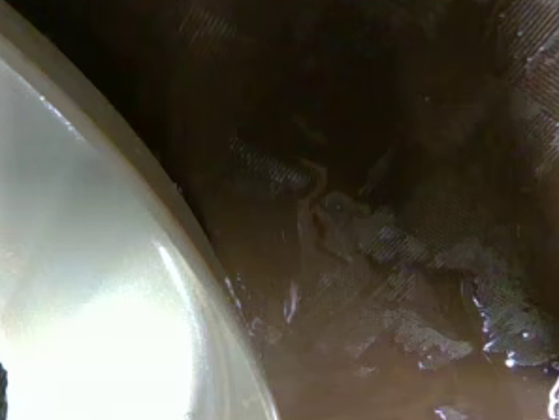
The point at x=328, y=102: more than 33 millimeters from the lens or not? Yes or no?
yes

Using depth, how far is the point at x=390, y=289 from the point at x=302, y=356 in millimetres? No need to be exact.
21 millimeters

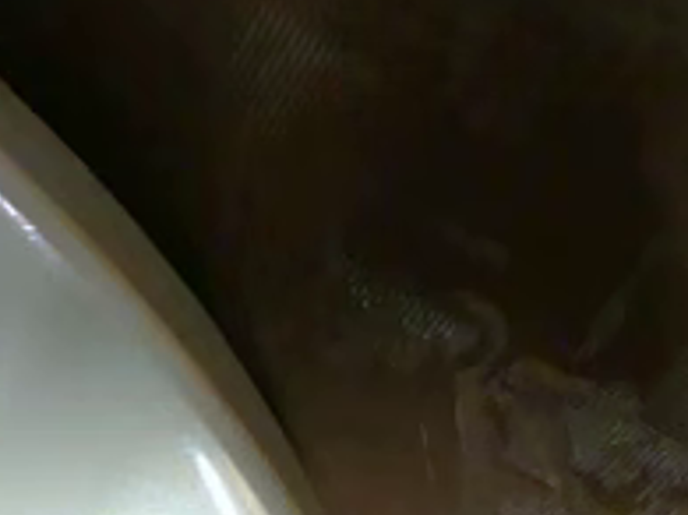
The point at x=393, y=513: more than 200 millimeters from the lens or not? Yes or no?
no

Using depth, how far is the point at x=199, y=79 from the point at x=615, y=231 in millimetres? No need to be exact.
31 millimeters

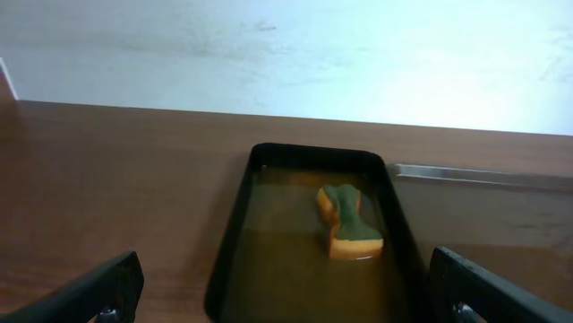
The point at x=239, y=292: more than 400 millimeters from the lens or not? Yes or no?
no

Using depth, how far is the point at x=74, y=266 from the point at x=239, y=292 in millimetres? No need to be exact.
169 millimeters

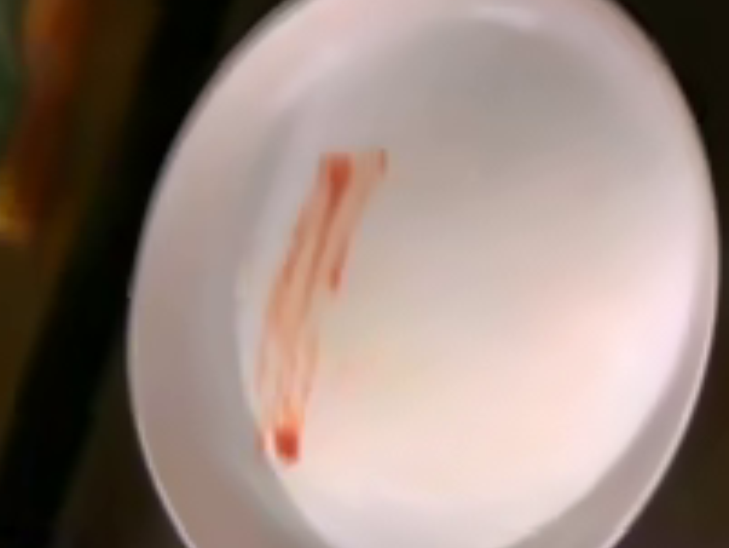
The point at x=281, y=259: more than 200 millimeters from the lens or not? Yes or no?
yes

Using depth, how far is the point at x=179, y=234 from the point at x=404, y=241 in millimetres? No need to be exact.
75 millimeters

